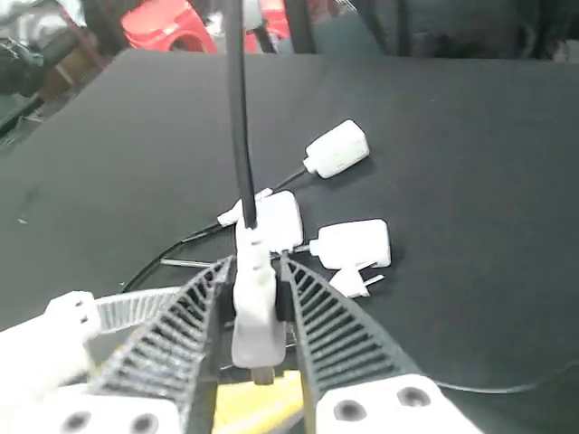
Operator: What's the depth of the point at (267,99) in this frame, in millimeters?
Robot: Looks like 477 mm.
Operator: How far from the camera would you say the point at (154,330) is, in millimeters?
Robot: I'd say 94 mm.
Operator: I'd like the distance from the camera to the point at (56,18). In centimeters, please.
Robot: 141.4 cm.
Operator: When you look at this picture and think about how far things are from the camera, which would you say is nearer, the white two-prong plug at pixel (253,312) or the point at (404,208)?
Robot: It's the white two-prong plug at pixel (253,312).
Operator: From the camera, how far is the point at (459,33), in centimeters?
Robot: Somewhere near 45.1 cm.
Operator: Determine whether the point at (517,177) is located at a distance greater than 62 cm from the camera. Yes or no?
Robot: No
